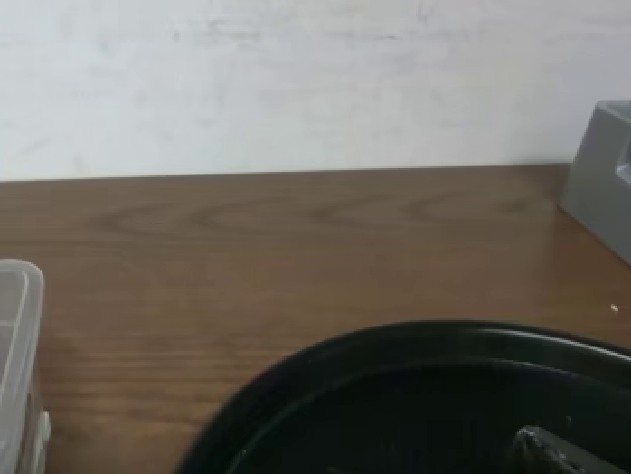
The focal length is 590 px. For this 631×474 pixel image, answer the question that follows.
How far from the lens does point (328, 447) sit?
308 mm

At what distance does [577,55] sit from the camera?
0.659 meters

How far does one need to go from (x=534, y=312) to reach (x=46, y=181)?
459 millimetres

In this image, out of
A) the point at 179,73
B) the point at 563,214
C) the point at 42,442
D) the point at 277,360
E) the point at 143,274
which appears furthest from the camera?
the point at 563,214

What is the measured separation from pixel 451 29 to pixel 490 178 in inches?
6.42

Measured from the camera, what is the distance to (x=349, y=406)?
1.106 ft

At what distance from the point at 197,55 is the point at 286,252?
216 mm

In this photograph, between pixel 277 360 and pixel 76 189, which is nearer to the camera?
pixel 277 360

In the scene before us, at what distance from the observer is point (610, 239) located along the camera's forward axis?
0.547 m

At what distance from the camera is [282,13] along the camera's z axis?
558 mm

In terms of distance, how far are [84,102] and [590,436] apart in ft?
1.606

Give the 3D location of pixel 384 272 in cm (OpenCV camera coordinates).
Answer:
(5.2, 2.8, 48.0)

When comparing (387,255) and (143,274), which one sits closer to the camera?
(143,274)

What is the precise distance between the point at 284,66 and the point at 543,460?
21.10 inches

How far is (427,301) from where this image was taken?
449 millimetres

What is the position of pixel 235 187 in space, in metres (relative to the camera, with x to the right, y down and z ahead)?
(-0.082, -0.050, 0.593)

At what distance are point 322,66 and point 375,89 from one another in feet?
0.204

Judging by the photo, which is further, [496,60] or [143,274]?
[496,60]

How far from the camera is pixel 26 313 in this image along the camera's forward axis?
0.232 metres

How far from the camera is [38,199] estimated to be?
53.1cm

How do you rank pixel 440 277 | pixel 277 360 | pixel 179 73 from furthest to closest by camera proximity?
pixel 179 73, pixel 440 277, pixel 277 360

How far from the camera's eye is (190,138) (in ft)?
1.944

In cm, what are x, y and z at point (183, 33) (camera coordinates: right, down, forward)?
(-12.4, -19.1, 54.3)
